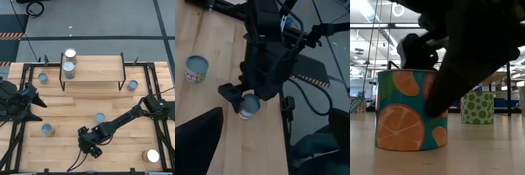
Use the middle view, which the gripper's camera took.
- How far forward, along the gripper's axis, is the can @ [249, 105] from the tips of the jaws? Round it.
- Estimated 33 cm.
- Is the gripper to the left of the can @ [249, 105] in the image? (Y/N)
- N.
